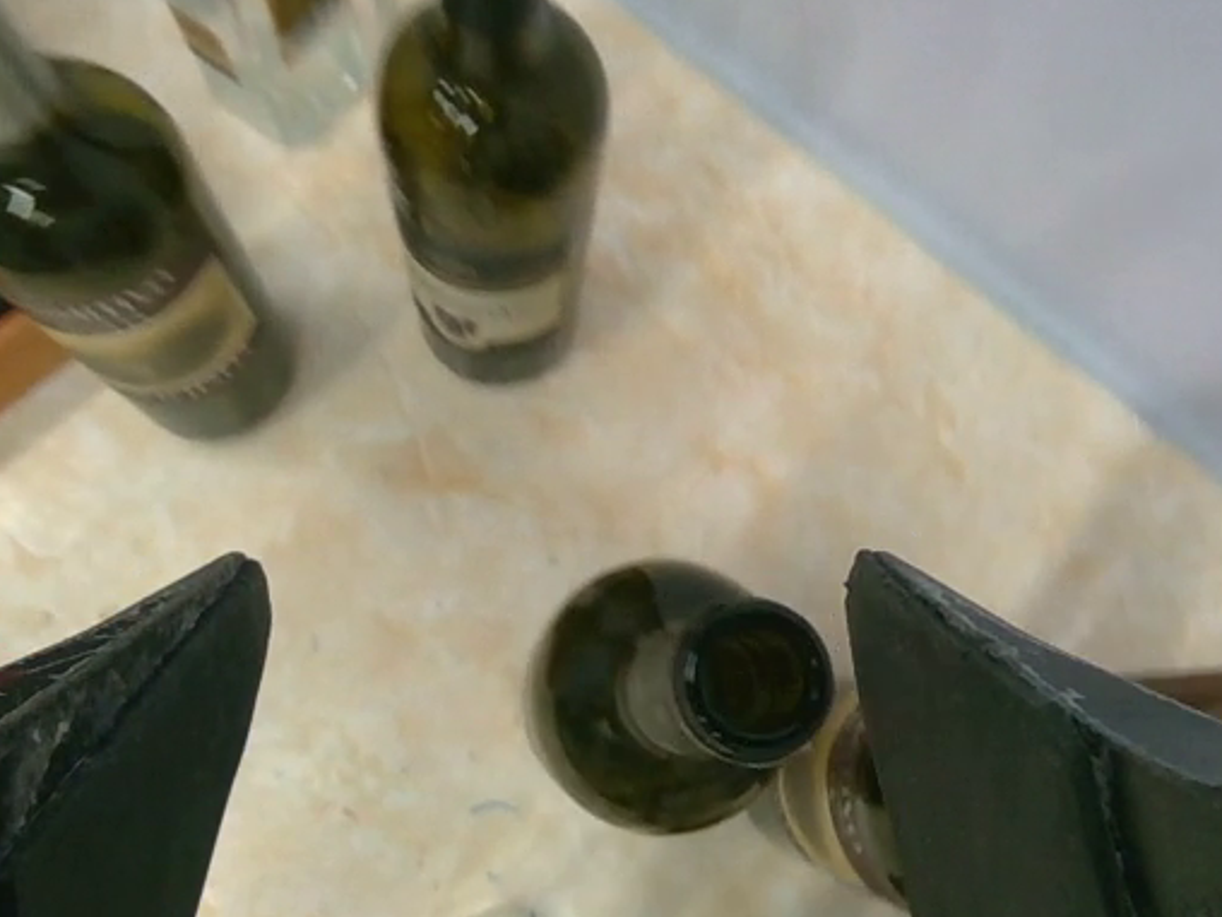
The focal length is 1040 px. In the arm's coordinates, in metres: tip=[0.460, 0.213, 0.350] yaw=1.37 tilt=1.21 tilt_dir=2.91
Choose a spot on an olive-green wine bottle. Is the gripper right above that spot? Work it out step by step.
Olive-green wine bottle: pixel (679, 675)
Spot straight below the gripper: (497, 720)
Gap right in the image ≈ 0.025 m
Gap up in the image ≈ -0.010 m, after correcting for the viewing angle (in raw pixels, the point is above the landing spot)
Image right, in the arm's axes = (cos(yaw), sin(yaw)) = (cos(1.37), sin(1.37)) = (0.199, 0.980)
Image up, in the arm's axes = (-sin(yaw), cos(yaw)) = (-0.980, 0.199)
Move = gap right * image right + gap up * image up = 0.025 * (0.199, 0.980) + (-0.010) * (-0.980, 0.199) = (0.015, 0.023) m
Goal = tip + move = (0.460, 0.213) + (0.015, 0.023) = (0.475, 0.236) m
Distance to move = sqrt(0.015^2 + 0.023^2) = 0.027 m
Lined up (within 0.02 m)? 0.027 >= 0.02, so no
